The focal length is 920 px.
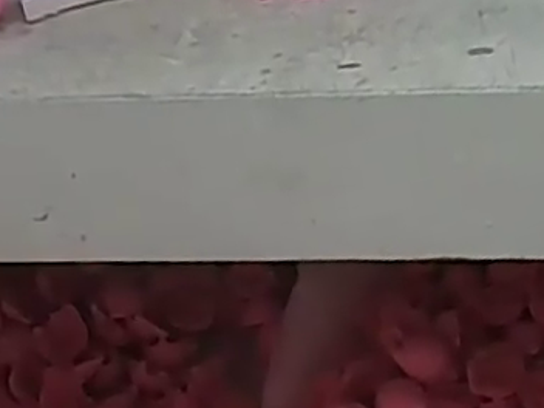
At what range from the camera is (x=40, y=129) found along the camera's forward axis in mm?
281

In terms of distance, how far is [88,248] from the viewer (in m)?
0.303

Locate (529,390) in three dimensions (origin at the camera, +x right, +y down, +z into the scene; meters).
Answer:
(0.140, 0.102, 0.494)

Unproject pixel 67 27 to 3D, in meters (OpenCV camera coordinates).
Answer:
(-0.067, -0.058, 0.311)

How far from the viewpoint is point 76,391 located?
520mm

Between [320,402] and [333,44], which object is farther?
[320,402]

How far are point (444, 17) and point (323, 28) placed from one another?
0.125ft

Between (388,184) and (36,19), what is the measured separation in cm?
13.3

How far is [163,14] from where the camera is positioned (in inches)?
12.21

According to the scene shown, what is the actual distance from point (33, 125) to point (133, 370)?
0.293 m

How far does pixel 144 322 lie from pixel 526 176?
13.22 inches

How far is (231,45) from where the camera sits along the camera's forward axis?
0.289 meters

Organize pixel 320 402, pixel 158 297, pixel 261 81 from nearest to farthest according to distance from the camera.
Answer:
pixel 261 81, pixel 320 402, pixel 158 297

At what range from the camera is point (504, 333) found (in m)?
0.523

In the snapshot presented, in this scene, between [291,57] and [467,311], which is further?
[467,311]

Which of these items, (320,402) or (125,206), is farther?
(320,402)

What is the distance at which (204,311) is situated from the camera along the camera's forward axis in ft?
1.860

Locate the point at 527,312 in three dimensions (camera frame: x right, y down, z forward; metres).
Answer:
(0.150, 0.064, 0.532)

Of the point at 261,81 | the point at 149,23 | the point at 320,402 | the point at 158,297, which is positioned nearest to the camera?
the point at 261,81

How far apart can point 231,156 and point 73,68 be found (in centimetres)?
5.6

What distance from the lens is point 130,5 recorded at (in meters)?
0.318

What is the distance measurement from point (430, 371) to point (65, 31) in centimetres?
28.4

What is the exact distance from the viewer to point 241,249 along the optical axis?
294mm
